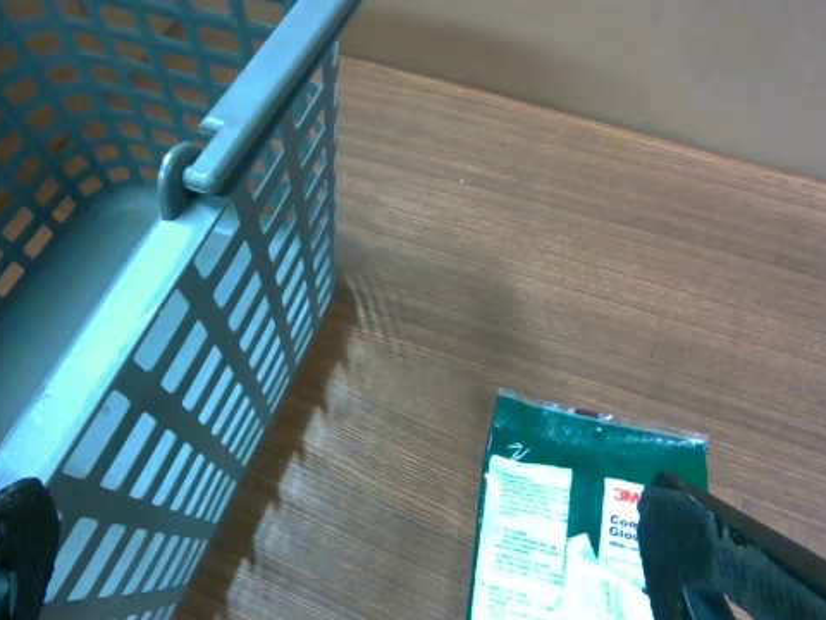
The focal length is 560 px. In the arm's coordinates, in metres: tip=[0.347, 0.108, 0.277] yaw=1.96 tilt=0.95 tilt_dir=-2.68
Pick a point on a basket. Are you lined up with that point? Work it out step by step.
Basket: at (66, 179)
Going straight down, the gripper lands at: (390, 584)
Error right in the image ≈ -0.249 m
Error up in the image ≈ 0.284 m
Image right, in the arm's axes = (cos(yaw), sin(yaw)) = (cos(1.96), sin(1.96)) = (-0.379, 0.925)
Image up, in the arm's axes = (-sin(yaw), cos(yaw)) = (-0.925, -0.379)
Move = error right × image right + error up × image up = -0.249 × (-0.379, 0.925) + 0.284 × (-0.925, -0.379) = (-0.168, -0.338) m
Goal = tip + move = (0.347, 0.108) + (-0.168, -0.338) = (0.179, -0.230) m
Distance to move = √((-0.168)² + (-0.338)²) = 0.377 m
Lined up (within 0.02 m)? 0.377 ≥ 0.02, so no
